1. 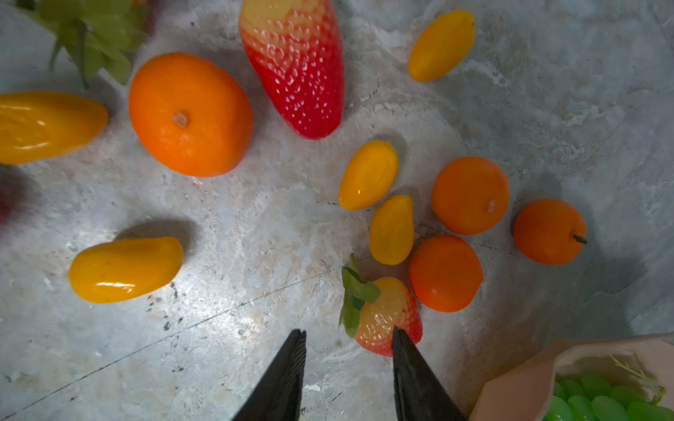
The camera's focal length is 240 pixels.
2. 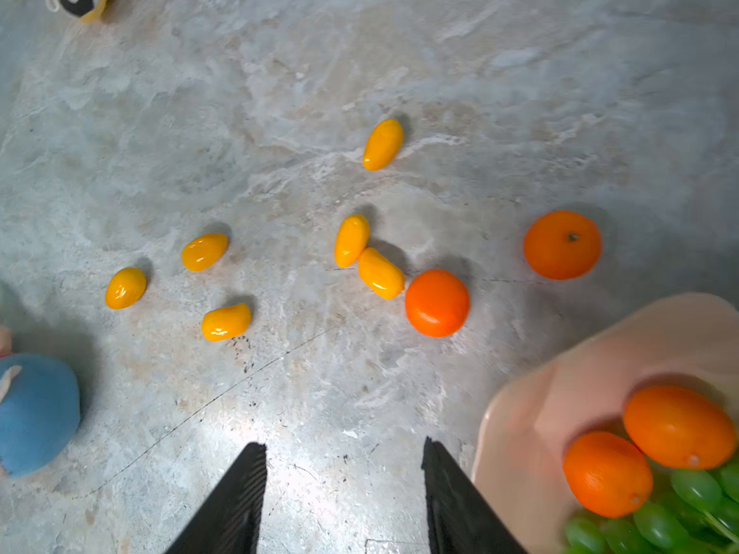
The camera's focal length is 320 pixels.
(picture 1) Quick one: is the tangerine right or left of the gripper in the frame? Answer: left
